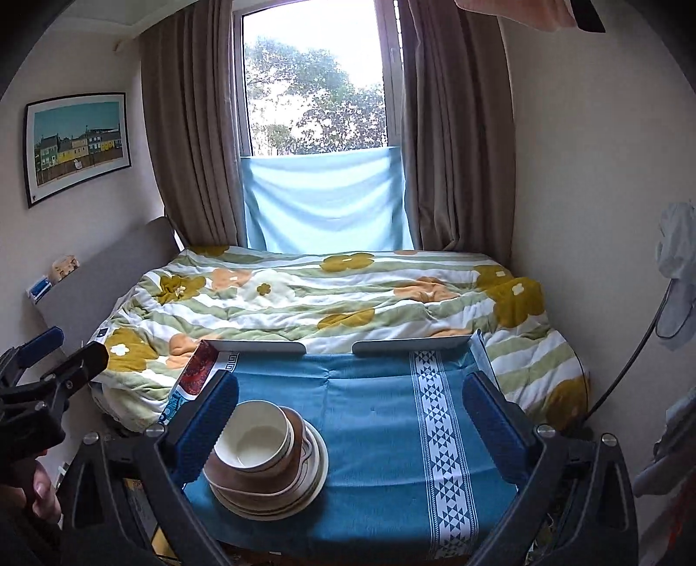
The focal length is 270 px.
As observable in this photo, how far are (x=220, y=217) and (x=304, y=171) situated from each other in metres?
0.569

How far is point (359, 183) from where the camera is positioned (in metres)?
1.491

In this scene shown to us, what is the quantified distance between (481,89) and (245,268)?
1650mm

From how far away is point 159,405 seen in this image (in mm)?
552

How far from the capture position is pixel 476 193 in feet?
4.281

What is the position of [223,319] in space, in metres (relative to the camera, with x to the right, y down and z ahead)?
(-0.486, 0.089, 0.967)

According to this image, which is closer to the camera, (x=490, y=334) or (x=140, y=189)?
(x=490, y=334)

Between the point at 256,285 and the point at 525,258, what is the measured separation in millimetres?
1382

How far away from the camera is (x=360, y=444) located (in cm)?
37.2

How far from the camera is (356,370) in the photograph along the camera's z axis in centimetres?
50.2

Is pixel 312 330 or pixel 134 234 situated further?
pixel 134 234

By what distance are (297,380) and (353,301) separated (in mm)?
537

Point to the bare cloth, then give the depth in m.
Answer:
(374, 418), 0.410 m

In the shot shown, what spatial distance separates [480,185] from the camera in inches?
50.58

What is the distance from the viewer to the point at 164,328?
2.754 ft

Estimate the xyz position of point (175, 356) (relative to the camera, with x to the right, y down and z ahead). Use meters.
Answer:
(-0.607, 0.210, 0.784)

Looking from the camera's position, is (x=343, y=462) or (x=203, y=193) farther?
(x=203, y=193)

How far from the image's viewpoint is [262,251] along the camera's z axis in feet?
4.883
